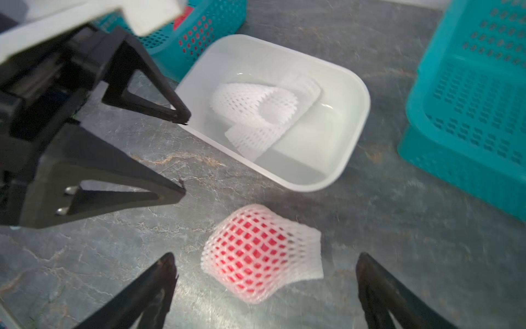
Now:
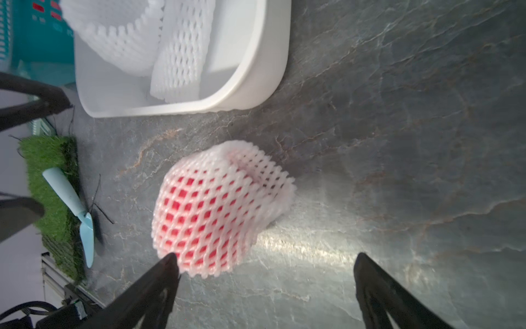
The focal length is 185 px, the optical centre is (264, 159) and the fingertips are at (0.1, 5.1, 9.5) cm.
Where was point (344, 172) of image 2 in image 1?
[331, 261]
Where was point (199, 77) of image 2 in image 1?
[266, 149]
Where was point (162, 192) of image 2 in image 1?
[236, 223]
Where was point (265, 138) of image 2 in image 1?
[289, 211]
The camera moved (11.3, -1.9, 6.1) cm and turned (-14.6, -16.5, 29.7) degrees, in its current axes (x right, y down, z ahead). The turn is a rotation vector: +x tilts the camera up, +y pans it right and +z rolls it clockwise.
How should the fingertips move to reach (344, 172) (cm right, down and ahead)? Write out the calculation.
In image 1: (331, 261)
Lens distortion: small
Corrected for the turn = (331, 261) rotated by (14.6, 16.5, -29.7) degrees = (427, 157)
Disparity in x = 427 - 344 = 83 px
Pixels from centre = 427 - 264 = 163 px
Depth = (focal length × move right - pixels from centre × move ahead) / disparity = (185 × 11.3 - 163 × 6.1) / 83 = (2090.5 - 994.3) / 83 = 1096.2 / 83 = 13.2 cm
Right of the camera = (x - centre x) × depth / focal length = (344 - 264) × 13.2 / 185 = 5.7 cm
Down from the camera = (y - centre y) × depth / focal length = (172 - 159) × 13.2 / 185 = 0.9 cm
Offset = (right, down, depth) - fingertips = (5.7, 0.9, 13.2) - (0.1, 5.1, 9.5) = (5.6, -4.2, 3.7) cm
Between the fingers? no
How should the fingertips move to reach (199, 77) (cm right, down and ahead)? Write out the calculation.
In image 1: (266, 149)
Lens distortion: small
Corrected for the turn = (266, 149) rotated by (14.6, 16.5, -29.7) degrees = (301, 86)
Disparity in x = 301 - 199 = 102 px
Pixels from centre = 301 - 264 = 37 px
Depth = (focal length × move right - pixels from centre × move ahead) / disparity = (185 × 11.3 - 37 × 6.1) / 102 = (2090.5 - 225.7) / 102 = 1864.8 / 102 = 18.3 cm
Right of the camera ≈ -6.4 cm
Down from the camera ≈ -7.6 cm
Offset = (right, down, depth) - fingertips = (-6.4, -7.6, 18.3) - (0.1, 5.1, 9.5) = (-6.5, -12.7, 8.8) cm
Between the fingers? no
